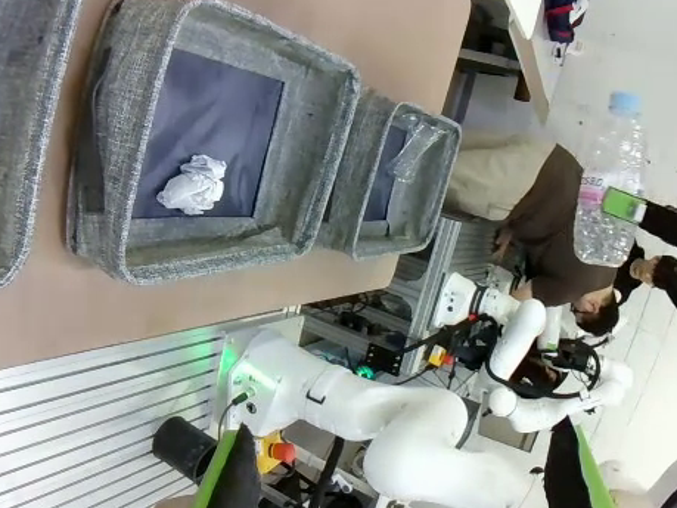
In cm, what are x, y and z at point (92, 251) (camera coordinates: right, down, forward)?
(-20.0, -0.5, 40.4)

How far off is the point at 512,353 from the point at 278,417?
1115mm

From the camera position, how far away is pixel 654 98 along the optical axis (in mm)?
2761

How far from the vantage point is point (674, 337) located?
2743mm

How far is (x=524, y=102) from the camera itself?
10.422ft

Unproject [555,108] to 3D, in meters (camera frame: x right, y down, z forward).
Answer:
(1.355, -0.943, 3.121)

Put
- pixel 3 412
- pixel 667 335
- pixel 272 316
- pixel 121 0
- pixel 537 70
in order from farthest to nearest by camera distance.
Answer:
pixel 667 335, pixel 537 70, pixel 272 316, pixel 3 412, pixel 121 0

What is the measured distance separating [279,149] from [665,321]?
2.999m

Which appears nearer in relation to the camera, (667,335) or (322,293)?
(322,293)

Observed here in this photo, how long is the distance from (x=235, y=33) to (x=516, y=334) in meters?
1.577

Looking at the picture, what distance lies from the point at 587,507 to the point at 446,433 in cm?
72.7

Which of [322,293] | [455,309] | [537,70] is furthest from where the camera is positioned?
[537,70]

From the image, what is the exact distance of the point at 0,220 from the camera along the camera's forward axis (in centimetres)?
30.9

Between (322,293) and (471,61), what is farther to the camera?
(471,61)

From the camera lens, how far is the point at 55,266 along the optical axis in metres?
0.405

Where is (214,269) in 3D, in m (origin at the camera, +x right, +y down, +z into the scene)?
(-0.112, 0.013, 0.477)

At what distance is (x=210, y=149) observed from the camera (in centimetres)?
51.8

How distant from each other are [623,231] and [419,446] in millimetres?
437

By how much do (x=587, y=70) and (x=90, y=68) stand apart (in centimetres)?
326.9

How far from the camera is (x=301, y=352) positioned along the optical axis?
37.27 inches

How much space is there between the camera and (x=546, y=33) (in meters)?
2.239

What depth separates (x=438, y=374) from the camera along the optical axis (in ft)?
7.191
